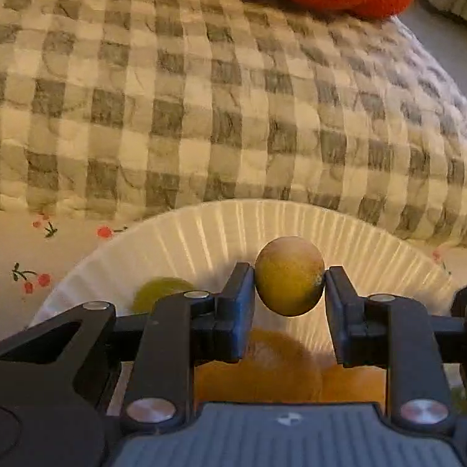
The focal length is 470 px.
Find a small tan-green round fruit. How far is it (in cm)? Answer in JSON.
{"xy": [290, 264], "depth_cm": 14.7}
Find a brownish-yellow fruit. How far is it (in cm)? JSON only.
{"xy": [276, 371], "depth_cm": 14.4}
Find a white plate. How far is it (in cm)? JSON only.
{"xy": [197, 244], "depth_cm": 18.8}
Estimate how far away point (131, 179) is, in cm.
21.5
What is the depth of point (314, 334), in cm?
19.4
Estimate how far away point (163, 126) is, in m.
0.22
